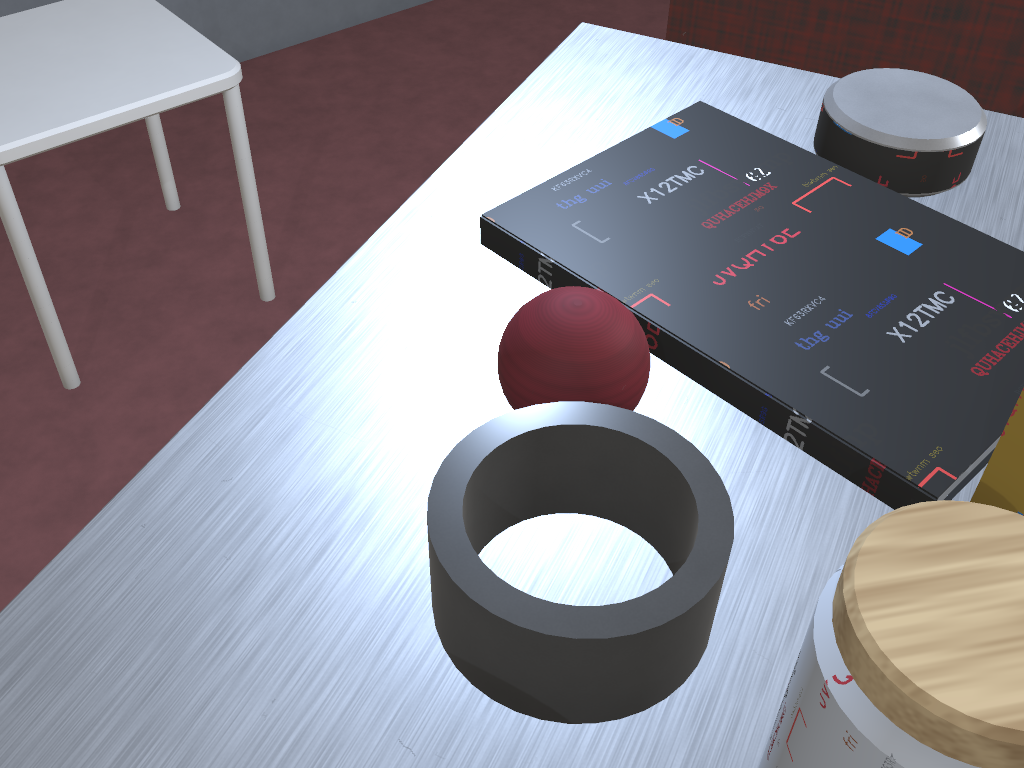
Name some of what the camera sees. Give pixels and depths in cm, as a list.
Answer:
- book [793,294]: 47.8 cm

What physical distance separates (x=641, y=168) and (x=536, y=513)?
227 millimetres

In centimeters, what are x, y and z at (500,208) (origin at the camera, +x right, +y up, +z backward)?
(-0.6, 8.6, -52.4)

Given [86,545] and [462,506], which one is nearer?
[462,506]

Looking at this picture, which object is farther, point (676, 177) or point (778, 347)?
point (676, 177)

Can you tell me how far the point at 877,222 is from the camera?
52.1 centimetres

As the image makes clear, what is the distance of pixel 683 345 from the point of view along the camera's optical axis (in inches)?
17.90

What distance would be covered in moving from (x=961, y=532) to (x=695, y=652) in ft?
0.399

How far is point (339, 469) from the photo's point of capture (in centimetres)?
42.0

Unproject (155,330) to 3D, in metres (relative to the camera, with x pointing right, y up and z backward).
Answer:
(-0.642, 0.096, -1.928)

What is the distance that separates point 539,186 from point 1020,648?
36.3 cm

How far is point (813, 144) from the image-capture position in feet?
1.961

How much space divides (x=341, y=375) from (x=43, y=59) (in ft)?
4.916

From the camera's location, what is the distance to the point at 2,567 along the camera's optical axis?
1.541 m

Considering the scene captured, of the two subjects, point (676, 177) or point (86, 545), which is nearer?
point (86, 545)

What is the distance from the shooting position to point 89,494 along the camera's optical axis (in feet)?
5.394

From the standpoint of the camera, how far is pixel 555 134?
60.9 centimetres

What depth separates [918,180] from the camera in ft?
1.823
